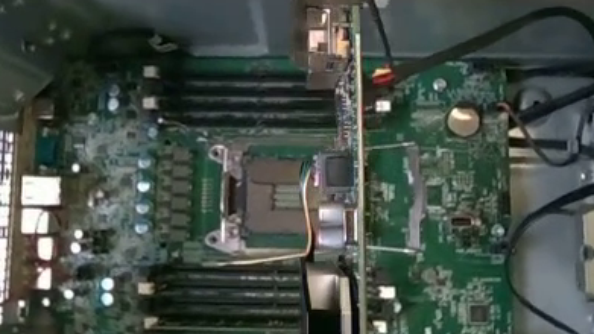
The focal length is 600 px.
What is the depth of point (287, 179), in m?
0.39
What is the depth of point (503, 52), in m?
0.36
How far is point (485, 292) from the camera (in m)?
0.38
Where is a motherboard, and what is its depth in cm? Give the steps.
Pixel: (204, 170)
Edge pixels: (54, 250), (506, 226)
Apparent span = √((506 - 54)² + (250 - 226)²) = 453 px
Real span ≈ 28.9 cm
Depth = focal length × real span / apparent span = 600 × 28.9 / 453 = 38.3 cm
